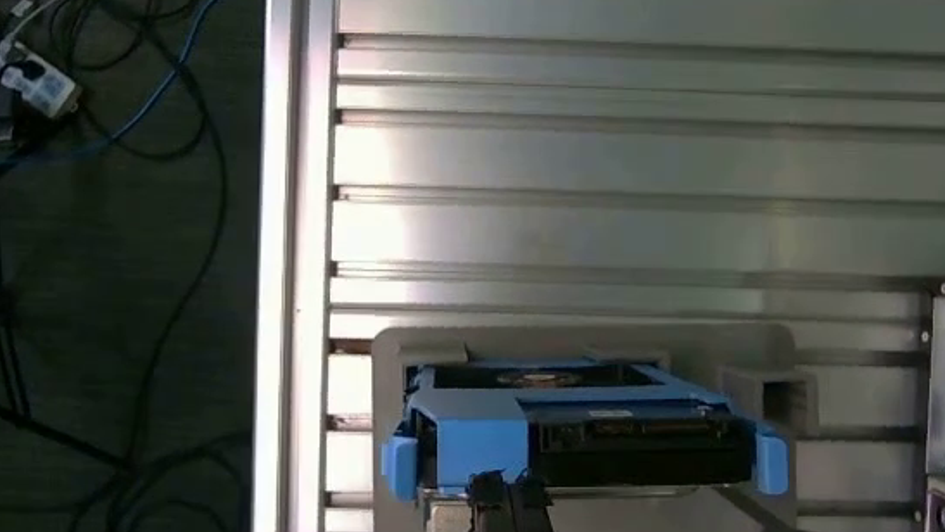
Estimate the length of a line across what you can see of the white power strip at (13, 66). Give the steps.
Actual size ≈ 7.3 cm
Edge pixels: (2, 83), (27, 48)
Apparent size = √((27 - 2)² + (83 - 48)²) = 43 px
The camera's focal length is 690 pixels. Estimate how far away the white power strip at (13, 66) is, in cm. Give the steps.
Depth = focal length × actual size / apparent size = 690 × 7.3 / 43 = 117.1 cm
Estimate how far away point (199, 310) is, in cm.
117.0
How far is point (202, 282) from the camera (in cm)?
117.1
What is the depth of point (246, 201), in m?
1.174
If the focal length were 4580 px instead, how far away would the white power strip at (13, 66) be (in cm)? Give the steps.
Depth = focal length × actual size / apparent size = 4580 × 7.3 / 43 = 777.5 cm
